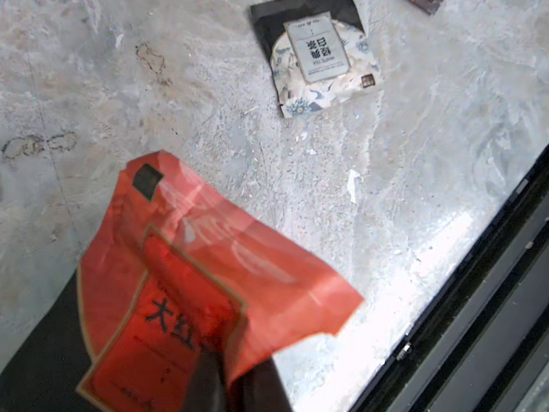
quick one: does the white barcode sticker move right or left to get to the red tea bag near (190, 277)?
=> left
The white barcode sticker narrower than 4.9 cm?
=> yes
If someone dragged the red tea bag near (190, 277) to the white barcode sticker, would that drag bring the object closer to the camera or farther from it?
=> farther
